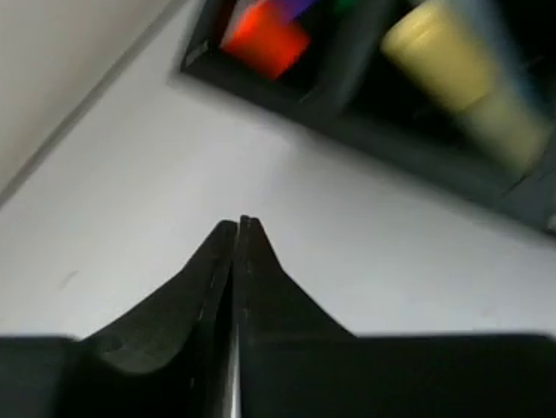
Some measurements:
measured distance the surface at (58,129) to the surface at (516,315) = 43.3 centimeters
closer: the surface at (58,129) or the surface at (516,315) = the surface at (516,315)
distance from the surface at (11,218) to the surface at (3,14) = 22.4 centimeters
depth reading for the surface at (3,14) = 43.3 centimeters
